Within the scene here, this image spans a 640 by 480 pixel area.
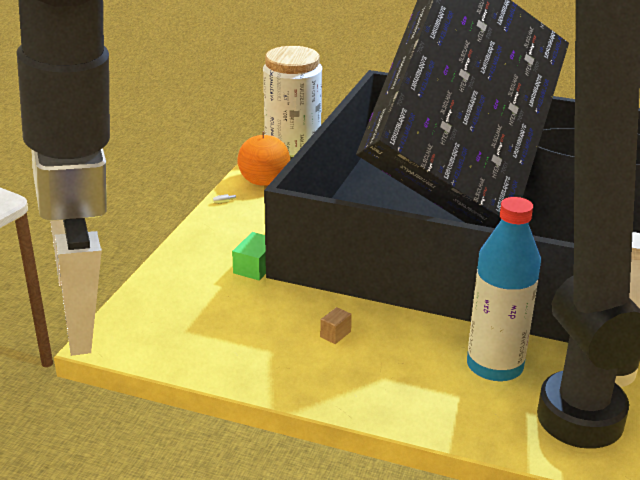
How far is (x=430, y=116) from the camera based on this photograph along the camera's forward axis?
3.409 ft

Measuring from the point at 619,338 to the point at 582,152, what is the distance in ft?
0.602

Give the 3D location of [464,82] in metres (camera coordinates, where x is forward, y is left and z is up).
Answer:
(1.073, -0.166, 0.181)

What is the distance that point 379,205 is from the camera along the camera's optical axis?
4.189ft

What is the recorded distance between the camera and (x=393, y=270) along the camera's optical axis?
105.9cm

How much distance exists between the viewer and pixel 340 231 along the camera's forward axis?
3.469 ft

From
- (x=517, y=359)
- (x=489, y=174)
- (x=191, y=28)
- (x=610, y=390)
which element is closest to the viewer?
(x=610, y=390)

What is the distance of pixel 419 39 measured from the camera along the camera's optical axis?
105.7 cm

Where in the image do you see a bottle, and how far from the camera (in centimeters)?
(504, 295), 91.4 centimeters

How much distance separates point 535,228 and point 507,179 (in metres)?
0.091

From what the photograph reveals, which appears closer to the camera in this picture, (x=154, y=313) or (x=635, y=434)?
(x=635, y=434)

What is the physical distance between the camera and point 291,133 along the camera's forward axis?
1381mm

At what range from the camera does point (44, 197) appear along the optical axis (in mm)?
596

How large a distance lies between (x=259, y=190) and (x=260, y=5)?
364.8 centimetres

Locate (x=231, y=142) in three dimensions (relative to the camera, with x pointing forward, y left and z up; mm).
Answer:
(3406, 322, 355)

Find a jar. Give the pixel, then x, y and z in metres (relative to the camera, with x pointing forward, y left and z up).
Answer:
(292, 95), at (1.349, 0.040, 0.208)

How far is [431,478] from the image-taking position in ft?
6.581

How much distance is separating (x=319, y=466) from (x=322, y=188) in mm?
968

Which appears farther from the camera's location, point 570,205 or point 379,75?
point 379,75
